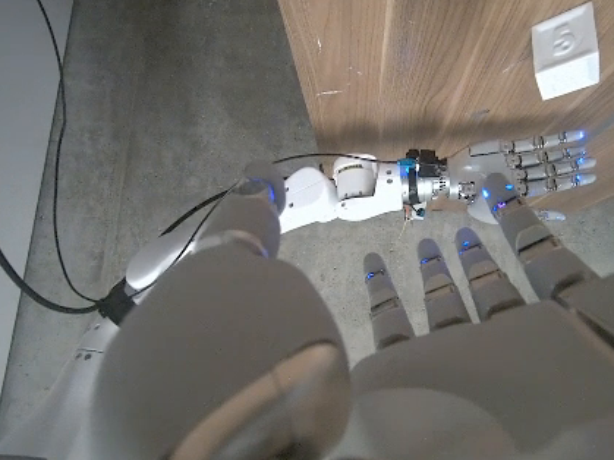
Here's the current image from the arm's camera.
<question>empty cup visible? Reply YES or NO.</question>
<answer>NO</answer>
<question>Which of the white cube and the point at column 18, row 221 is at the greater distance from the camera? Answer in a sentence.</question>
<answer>Seen from the camera, of the white cube and the point at column 18, row 221 the further one is the point at column 18, row 221.</answer>
